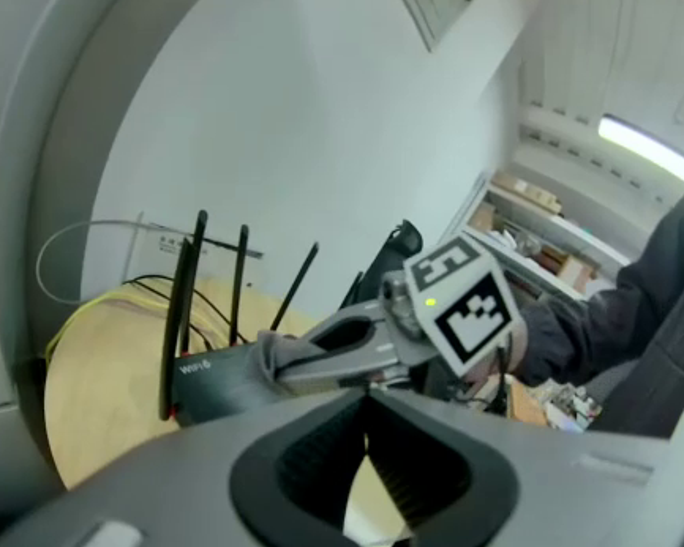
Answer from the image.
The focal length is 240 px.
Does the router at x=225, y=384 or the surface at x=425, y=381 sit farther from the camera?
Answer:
router at x=225, y=384
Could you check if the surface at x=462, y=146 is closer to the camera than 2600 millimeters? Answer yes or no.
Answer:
yes
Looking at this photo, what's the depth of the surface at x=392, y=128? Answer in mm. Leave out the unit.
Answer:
618
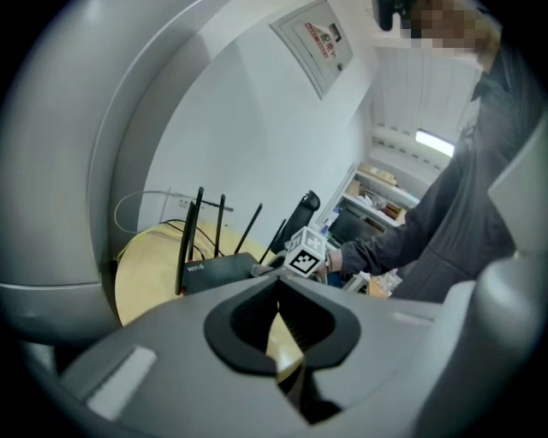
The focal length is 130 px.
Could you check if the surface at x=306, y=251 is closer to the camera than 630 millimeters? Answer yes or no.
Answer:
yes
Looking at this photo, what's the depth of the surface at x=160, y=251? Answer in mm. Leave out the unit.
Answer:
276
